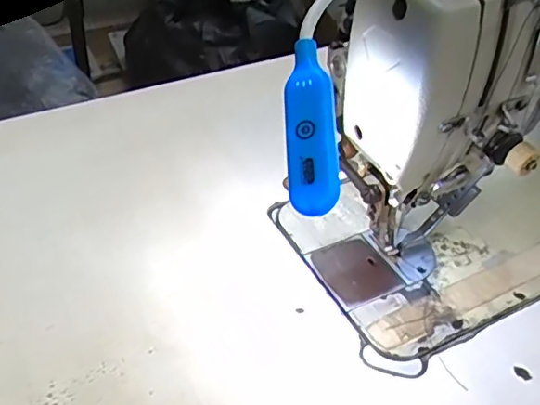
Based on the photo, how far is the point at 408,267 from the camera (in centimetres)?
45.1

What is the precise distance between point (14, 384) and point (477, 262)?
1.142 ft

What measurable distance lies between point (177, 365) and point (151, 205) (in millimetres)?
160

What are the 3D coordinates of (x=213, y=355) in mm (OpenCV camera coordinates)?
(-38, 104, 390)

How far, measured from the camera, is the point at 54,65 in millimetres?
1528

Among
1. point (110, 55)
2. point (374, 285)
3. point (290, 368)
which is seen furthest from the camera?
point (110, 55)

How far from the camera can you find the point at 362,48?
345 mm

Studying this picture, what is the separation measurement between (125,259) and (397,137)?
233 mm

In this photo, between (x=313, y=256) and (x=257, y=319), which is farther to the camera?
(x=313, y=256)

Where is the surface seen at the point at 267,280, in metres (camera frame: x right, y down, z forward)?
(-0.002, 0.059, 0.440)

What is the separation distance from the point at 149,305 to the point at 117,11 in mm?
2157

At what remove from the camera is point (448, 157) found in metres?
0.36

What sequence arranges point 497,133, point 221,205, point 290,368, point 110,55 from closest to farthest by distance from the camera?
1. point 497,133
2. point 290,368
3. point 221,205
4. point 110,55

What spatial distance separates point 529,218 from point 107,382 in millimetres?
401

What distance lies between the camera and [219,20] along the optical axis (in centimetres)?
141.0

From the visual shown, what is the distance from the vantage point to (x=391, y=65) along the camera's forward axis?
325mm

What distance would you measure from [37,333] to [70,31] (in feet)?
4.32

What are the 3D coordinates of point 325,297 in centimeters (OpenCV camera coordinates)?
(4.1, 7.1, 42.8)

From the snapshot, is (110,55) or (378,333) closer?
(378,333)

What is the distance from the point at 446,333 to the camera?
0.41 m

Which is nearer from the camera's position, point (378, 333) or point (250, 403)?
point (250, 403)

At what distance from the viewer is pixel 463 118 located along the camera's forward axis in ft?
1.10

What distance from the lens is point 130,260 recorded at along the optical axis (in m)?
0.45
